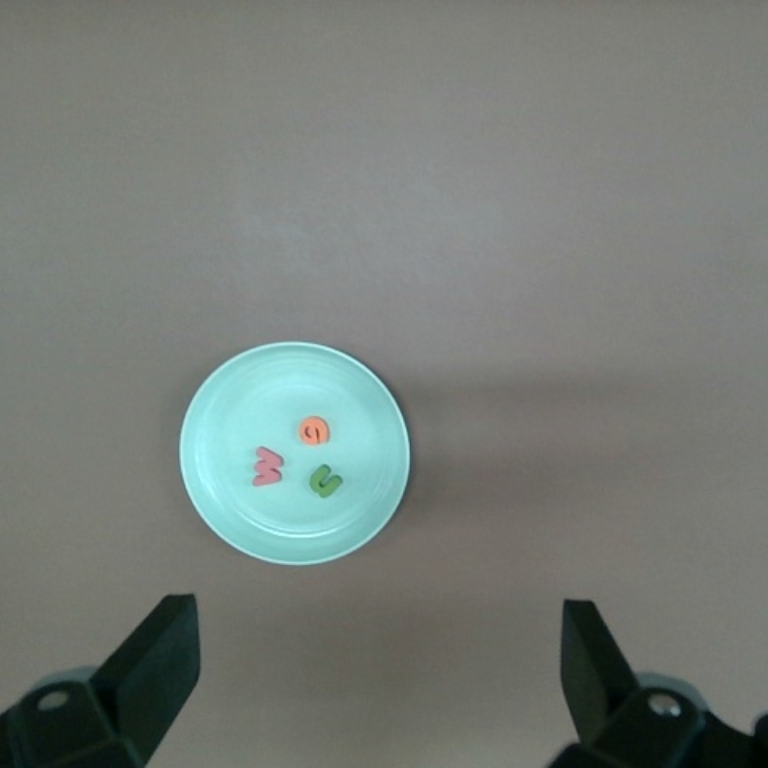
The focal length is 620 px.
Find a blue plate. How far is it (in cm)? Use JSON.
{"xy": [292, 432], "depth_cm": 55.5}
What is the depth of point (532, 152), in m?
0.53
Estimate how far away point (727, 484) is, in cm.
56.8
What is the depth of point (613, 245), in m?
0.54
